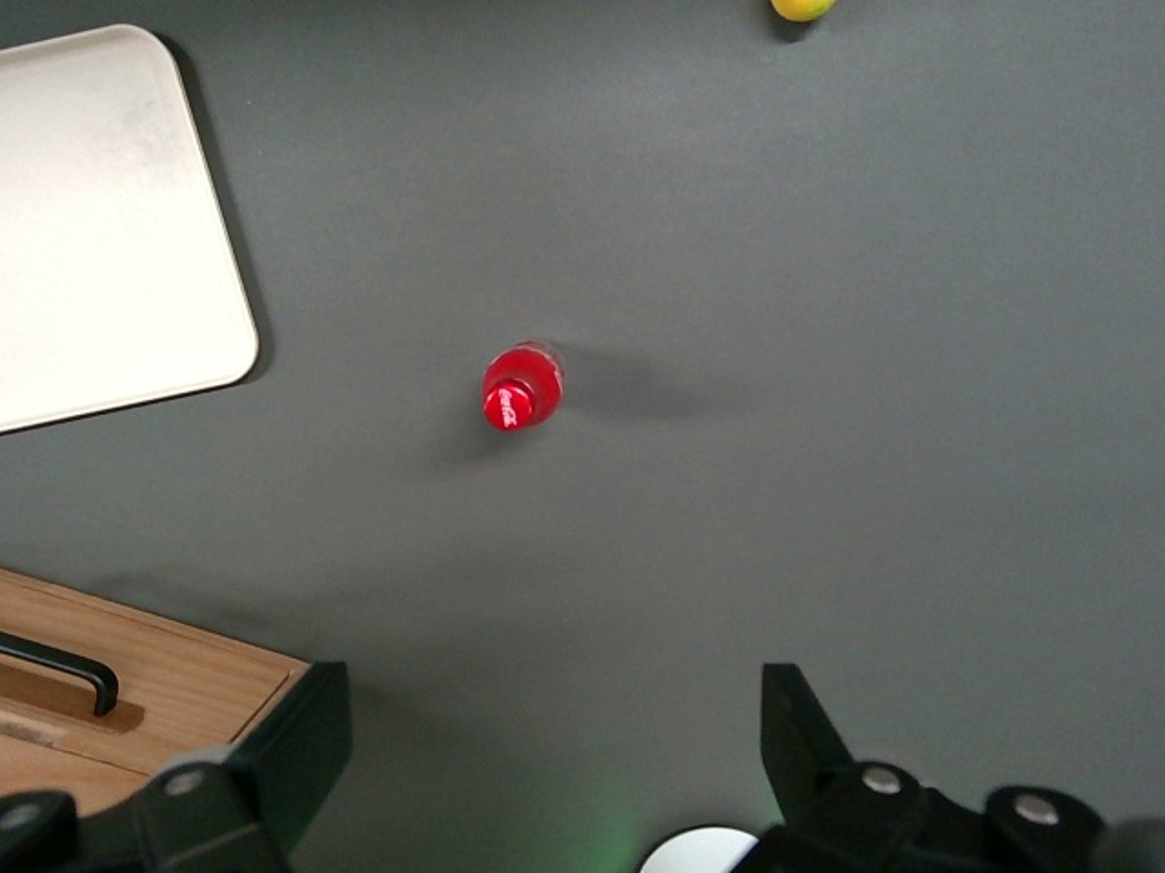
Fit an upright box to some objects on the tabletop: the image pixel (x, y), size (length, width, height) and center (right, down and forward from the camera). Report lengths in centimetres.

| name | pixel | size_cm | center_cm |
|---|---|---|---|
| red bottle | [523, 386] | [4.4, 3.9, 19.2] | [-3.6, -4.3, 48.3] |

